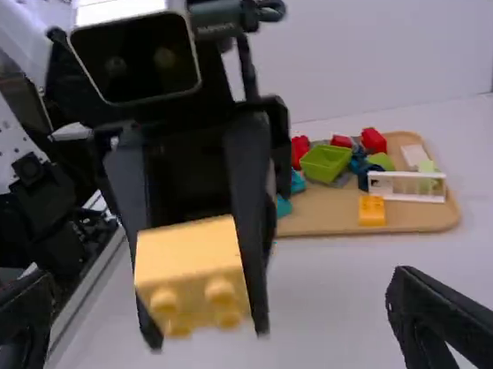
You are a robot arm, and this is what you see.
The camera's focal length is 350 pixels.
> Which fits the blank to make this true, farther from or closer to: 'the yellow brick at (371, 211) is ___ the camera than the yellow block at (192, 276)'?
farther from
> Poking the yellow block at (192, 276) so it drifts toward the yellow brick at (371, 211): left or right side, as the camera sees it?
left
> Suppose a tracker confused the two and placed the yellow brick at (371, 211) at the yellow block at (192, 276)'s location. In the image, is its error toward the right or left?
left
